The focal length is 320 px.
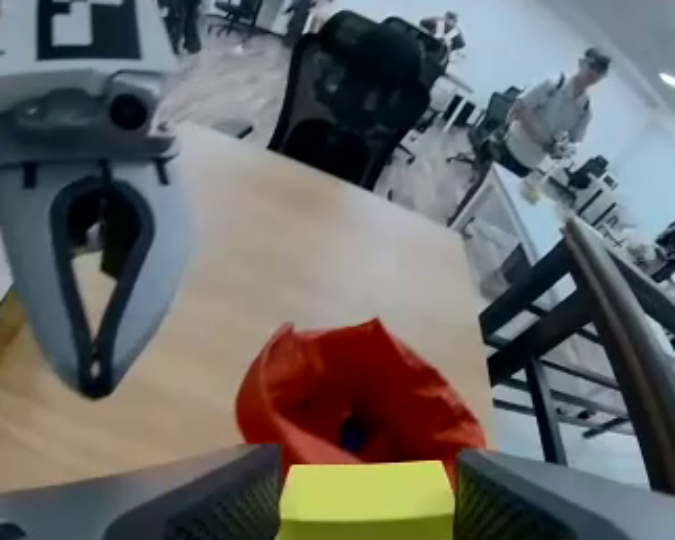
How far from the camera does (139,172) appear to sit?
5.65 inches

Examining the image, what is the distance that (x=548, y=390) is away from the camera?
0.543 m

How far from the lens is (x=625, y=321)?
40.2 centimetres

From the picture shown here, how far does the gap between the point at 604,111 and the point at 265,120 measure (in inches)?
213.88

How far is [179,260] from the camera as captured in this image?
141 millimetres

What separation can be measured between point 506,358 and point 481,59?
530.9 centimetres

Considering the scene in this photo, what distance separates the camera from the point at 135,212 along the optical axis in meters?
0.136

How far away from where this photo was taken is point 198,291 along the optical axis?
1.530 feet

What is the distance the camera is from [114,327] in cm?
11.1

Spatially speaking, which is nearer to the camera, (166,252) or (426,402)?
(166,252)

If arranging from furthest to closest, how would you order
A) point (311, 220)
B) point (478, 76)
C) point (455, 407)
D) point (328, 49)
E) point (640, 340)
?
point (478, 76)
point (328, 49)
point (311, 220)
point (640, 340)
point (455, 407)

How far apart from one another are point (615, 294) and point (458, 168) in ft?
11.745

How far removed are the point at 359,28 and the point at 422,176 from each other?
7.479 ft

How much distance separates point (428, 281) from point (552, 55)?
18.554 ft

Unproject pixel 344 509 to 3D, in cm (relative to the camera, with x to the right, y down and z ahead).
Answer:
(0.1, 7.8, 8.7)

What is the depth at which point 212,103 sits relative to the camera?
2687mm

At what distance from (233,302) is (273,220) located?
0.215 metres

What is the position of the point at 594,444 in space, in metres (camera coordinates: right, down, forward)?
(1.421, 0.961, 1.274)

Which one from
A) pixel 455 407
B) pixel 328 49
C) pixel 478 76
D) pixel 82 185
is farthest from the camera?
pixel 478 76

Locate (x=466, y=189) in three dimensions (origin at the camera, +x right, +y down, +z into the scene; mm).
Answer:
(1397, -908, 3274)

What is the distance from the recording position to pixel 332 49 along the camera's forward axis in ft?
3.094

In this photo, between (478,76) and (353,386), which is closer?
(353,386)
